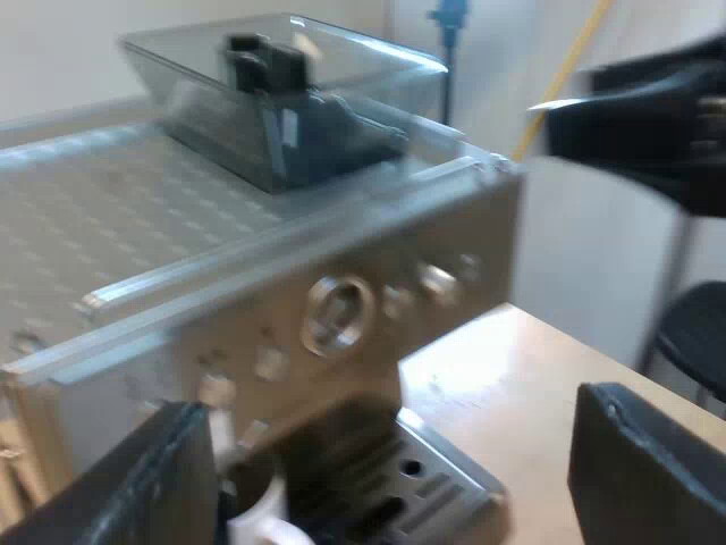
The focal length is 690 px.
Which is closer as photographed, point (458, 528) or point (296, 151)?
point (296, 151)

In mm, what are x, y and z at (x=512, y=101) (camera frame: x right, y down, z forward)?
(307, -413, 1518)

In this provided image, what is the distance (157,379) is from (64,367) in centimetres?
4.0

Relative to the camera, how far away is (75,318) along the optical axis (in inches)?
10.65

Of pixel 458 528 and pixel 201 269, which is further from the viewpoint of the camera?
pixel 458 528

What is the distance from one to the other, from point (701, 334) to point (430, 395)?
64.6 cm

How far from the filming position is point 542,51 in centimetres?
141.7

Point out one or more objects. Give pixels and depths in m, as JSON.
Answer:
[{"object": "mug", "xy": [267, 518], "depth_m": 0.417}, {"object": "espresso machine", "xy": [374, 244], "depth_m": 0.351}]

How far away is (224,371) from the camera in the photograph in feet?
1.022

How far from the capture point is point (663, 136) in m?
0.272

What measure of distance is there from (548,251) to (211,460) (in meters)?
1.575

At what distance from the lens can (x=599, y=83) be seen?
319 millimetres

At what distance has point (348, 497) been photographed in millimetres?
538

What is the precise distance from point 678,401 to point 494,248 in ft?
1.380

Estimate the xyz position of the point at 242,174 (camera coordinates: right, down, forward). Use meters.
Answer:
(-0.074, -0.066, 0.392)

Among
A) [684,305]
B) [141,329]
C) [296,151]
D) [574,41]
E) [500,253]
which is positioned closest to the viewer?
[141,329]

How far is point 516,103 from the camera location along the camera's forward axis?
1.511 meters

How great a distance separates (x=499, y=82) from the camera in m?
1.521
